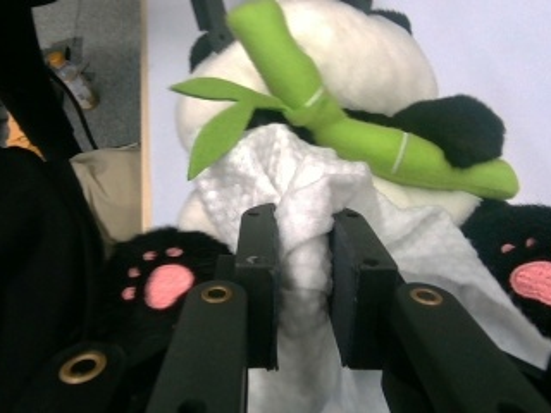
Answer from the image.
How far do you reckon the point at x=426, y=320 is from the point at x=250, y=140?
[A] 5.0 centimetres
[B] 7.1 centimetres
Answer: B
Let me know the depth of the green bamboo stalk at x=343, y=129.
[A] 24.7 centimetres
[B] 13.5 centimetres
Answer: B
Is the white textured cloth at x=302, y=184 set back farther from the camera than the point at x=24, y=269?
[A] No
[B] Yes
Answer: A
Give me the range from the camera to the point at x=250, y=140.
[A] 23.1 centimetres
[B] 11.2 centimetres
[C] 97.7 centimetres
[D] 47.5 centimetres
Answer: B
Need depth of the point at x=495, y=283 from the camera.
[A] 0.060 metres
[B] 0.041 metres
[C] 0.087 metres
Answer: C
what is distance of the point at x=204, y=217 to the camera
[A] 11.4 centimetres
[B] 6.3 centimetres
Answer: A
